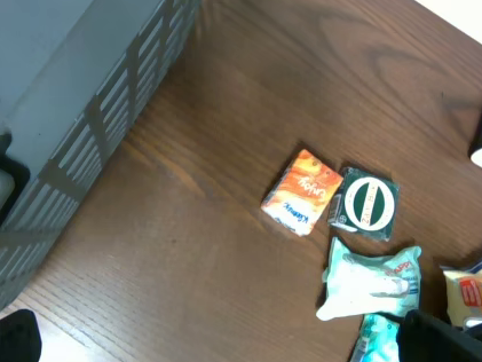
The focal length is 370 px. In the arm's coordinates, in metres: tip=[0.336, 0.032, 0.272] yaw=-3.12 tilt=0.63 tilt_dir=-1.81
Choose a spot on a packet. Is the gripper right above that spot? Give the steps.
Packet: at (295, 202)
Going straight down, the gripper lands at: (160, 277)
Error right in the image ≈ 0.129 m
Error up in the image ≈ 0.074 m
Image right, in the arm's axes = (cos(yaw), sin(yaw)) = (cos(-3.12), sin(-3.12)) = (-1.000, -0.022)
Image up, in the arm's axes = (-sin(yaw), cos(yaw)) = (0.022, -1.000)
Move = error right · image right + error up · image up = 0.129 · (-1.000, -0.022) + 0.074 · (0.022, -1.000) = (-0.127, -0.077) m
Target = tip + move = (0.336, 0.032) + (-0.127, -0.077) = (0.209, -0.045) m
Distance to move = √((-0.127)² + (-0.077)²) = 0.149 m
Lined up (within 0.02 m)? 0.149 ≥ 0.02, so no
